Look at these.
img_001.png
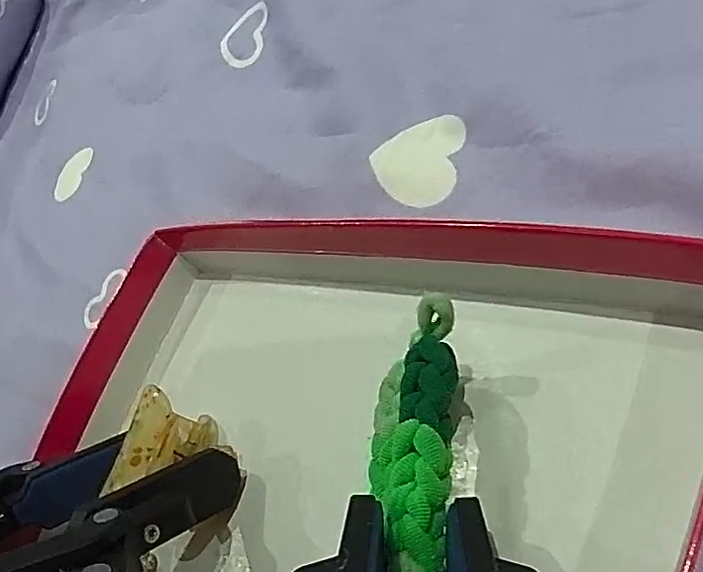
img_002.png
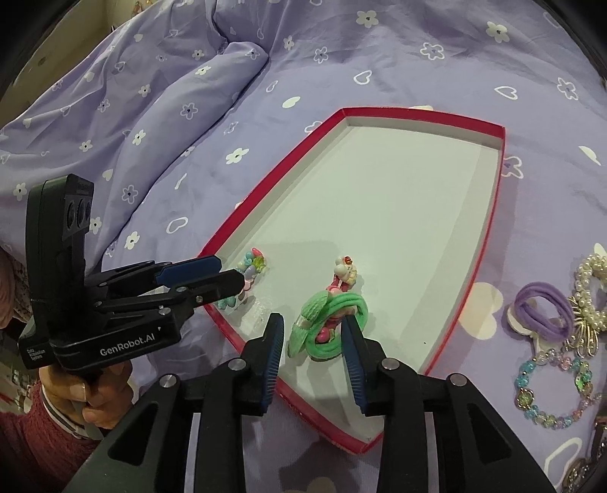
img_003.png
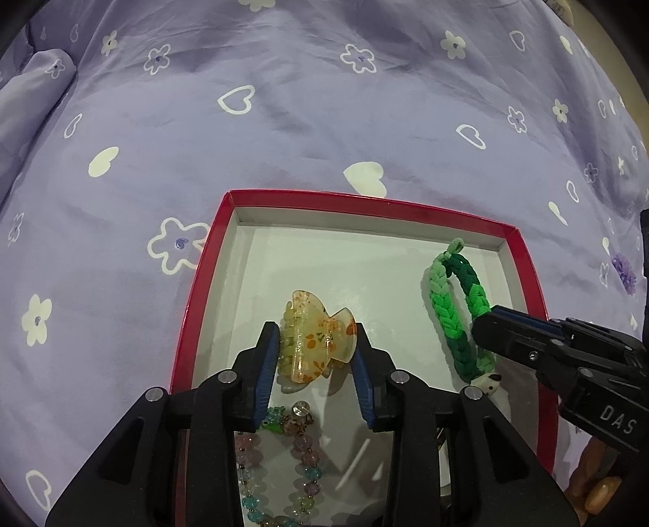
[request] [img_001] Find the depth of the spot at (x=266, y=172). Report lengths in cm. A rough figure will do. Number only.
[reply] 25
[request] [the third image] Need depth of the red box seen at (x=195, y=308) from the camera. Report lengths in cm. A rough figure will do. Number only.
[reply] 11
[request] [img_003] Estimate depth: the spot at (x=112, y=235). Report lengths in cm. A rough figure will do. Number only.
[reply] 13
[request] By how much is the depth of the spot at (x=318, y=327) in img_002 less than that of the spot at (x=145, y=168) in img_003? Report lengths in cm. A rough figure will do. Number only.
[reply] 3
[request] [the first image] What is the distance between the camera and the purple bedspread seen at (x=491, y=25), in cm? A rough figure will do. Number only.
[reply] 21
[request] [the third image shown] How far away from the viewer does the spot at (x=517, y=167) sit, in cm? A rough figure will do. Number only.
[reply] 20
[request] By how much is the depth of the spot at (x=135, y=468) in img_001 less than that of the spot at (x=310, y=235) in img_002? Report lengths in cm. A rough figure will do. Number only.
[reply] 3
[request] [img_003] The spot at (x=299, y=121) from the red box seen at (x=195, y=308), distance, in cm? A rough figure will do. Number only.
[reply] 17
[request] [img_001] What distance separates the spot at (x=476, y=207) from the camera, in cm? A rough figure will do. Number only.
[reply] 19
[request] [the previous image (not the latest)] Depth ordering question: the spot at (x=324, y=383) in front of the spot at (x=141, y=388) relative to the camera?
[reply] Yes
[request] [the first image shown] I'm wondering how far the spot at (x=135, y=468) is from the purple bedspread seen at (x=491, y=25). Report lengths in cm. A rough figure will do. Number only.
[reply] 19
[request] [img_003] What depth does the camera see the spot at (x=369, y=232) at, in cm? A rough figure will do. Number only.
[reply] 16
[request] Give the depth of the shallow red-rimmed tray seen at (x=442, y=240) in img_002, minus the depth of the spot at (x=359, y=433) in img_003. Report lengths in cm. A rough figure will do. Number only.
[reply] 4
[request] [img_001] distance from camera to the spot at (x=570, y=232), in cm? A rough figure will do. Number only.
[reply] 13
